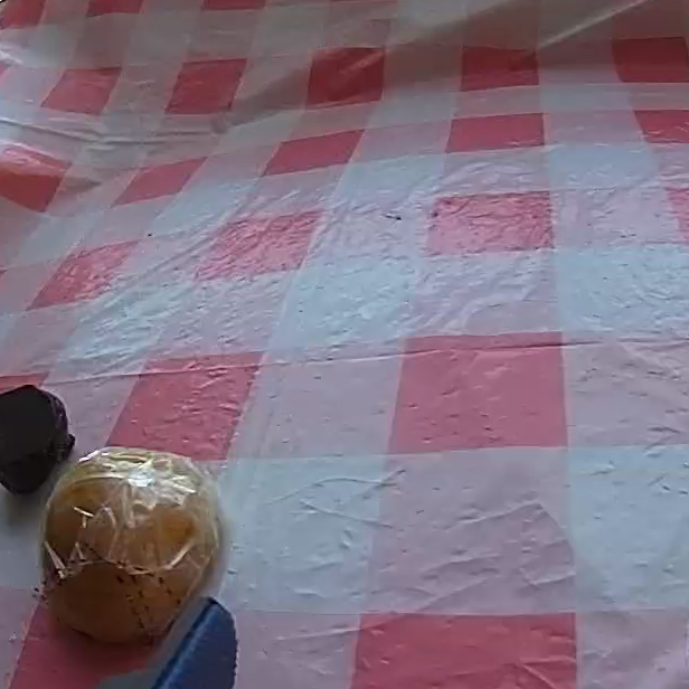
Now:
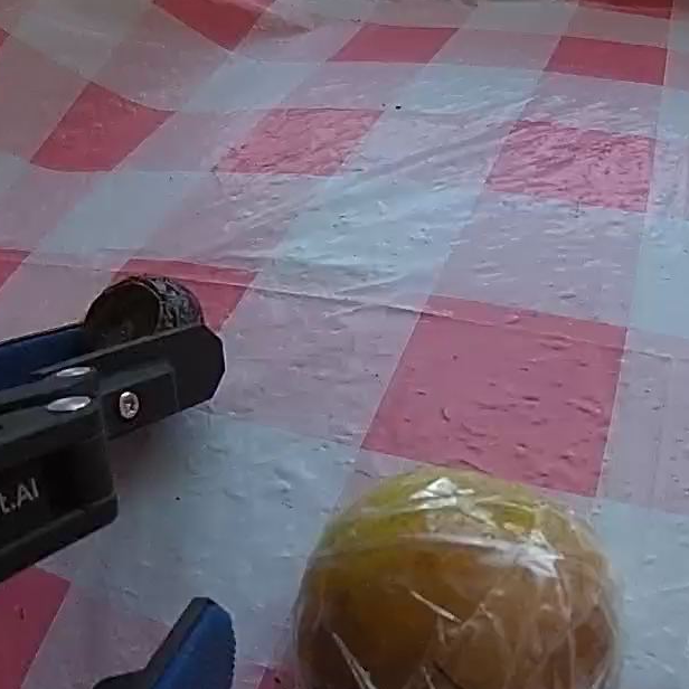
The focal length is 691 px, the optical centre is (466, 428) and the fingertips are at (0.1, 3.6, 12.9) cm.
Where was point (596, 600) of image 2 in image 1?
[180, 501]
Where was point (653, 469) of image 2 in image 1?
[264, 434]
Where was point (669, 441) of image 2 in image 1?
[278, 414]
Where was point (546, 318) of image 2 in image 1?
[214, 358]
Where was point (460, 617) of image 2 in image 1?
[92, 513]
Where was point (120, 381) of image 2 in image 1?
out of view
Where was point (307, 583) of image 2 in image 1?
[41, 525]
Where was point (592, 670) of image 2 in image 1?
[179, 543]
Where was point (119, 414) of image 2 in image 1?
out of view
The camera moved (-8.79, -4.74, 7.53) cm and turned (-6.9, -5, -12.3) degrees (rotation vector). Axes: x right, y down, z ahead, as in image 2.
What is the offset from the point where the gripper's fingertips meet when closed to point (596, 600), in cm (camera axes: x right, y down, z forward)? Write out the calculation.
In image 1: (180, 501)
Lens distortion: too large to triangulate
Depth ≈ 11.4 cm
Right of the camera = (x − centre x) × depth / focal length = (596 − 466) × 11.4 / 691 = 2.1 cm
Down from the camera = (y − centre y) × depth / focal length = (600 − 428) × 11.4 / 691 = 2.8 cm
From the fingertips = (right, down, depth) − fingertips = (2.1, 2.8, 11.4) − (0.1, 3.6, 12.9) = (2.0, -0.8, -1.5) cm
Between the fingers? maybe
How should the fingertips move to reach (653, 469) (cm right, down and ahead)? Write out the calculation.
In image 1: (264, 434)
Lens distortion: small
Corrected for the turn = (264, 434) rotated by (6.9, 5, 12.3) degrees = (338, 315)
Parallax in x = 338 − 653 = -315 px
Pixels from centre = 338 − 466 = -128 px
Depth = (focal length × move right − pixels from centre × move ahead) / parallax = (691 × (-8.79) − (-128) × 7.53) / (-315) = (-6073.89 − (-963.84)) / (-315) = -5110.05 / (-315) = 16.2 cm
Right of the camera = (x − centre x) × depth / focal length = (653 − 466) × 16.2 / 691 = 4.4 cm
Down from the camera = (y − centre y) × depth / focal length = (469 − 428) × 16.2 / 691 = 1.0 cm
From the fingertips = (right, down, depth) − fingertips = (4.4, 1.0, 16.2) − (0.1, 3.6, 12.9) = (4.3, -2.6, 3.3) cm
Between the fingers? no
